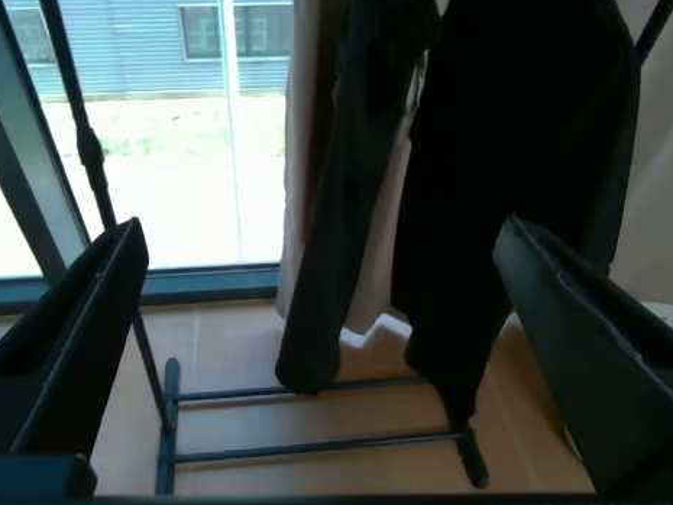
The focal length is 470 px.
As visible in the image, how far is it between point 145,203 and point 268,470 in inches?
31.16

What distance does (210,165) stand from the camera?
1248 mm

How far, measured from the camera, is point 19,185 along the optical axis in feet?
2.092

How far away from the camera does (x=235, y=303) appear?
1.533m

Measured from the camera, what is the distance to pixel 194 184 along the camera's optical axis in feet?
4.199

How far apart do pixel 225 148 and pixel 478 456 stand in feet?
3.332

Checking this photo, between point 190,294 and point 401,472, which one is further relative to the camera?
point 190,294

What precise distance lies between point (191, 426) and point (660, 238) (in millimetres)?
1298

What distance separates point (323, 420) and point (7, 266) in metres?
0.983

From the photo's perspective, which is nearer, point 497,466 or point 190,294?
point 497,466

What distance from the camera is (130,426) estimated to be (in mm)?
1179

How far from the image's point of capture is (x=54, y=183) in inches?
29.84

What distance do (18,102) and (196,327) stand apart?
36.74 inches

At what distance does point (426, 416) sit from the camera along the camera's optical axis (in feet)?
4.164

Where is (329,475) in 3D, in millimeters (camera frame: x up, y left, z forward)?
(-538, 21, 1128)

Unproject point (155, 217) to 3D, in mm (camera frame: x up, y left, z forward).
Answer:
(103, 537, 1334)

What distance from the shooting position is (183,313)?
58.30 inches

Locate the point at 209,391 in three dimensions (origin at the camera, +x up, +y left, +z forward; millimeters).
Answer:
(-390, 360, 1280)

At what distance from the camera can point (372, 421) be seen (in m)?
1.243

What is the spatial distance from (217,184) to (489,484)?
103.5cm
